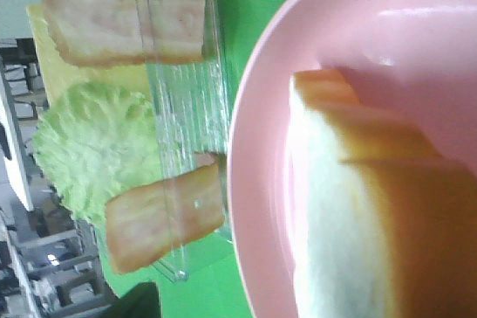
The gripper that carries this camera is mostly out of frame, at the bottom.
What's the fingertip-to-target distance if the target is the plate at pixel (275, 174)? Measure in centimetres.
11.0cm
